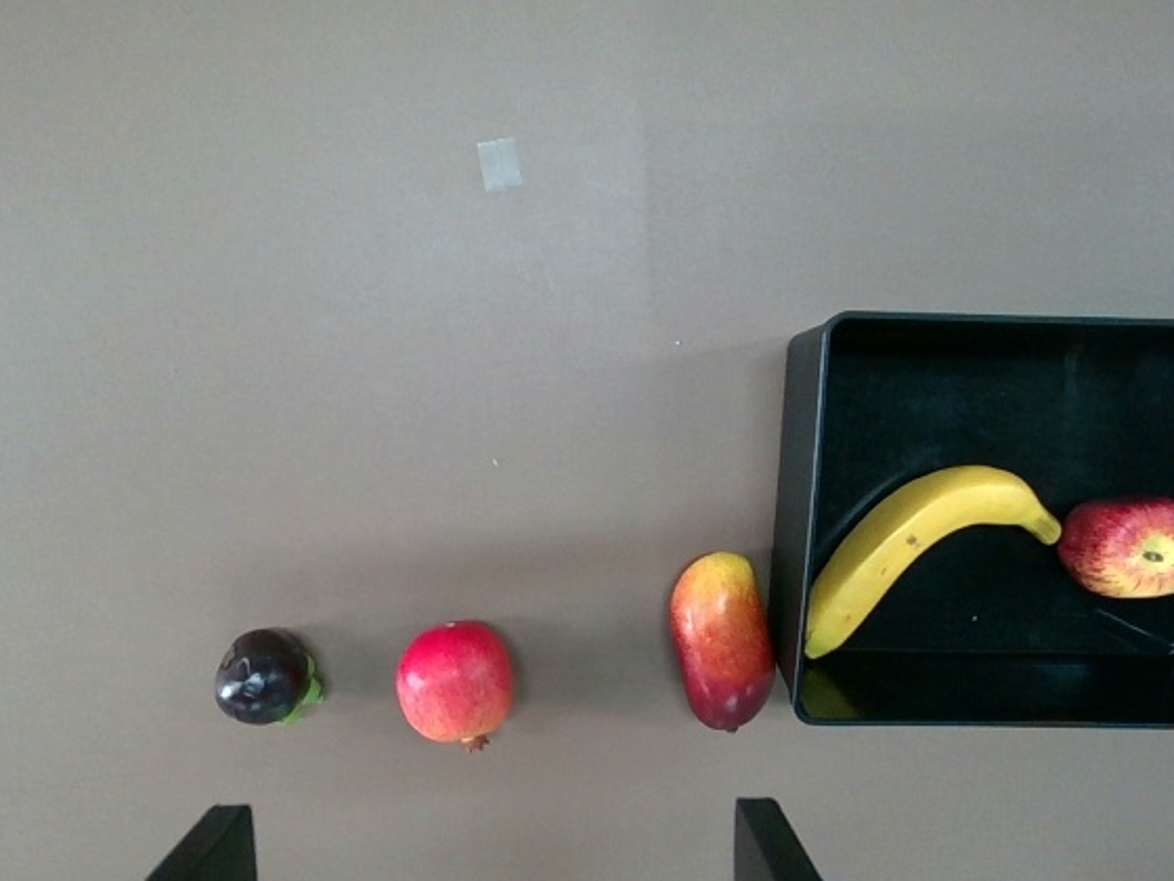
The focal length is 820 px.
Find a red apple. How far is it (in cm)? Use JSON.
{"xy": [1128, 546], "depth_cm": 50.5}
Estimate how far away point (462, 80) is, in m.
0.501
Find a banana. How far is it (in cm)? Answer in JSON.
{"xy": [944, 502], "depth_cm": 52.1}
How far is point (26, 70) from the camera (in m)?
0.498
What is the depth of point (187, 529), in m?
0.557
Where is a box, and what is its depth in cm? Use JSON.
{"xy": [1097, 407], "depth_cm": 54.5}
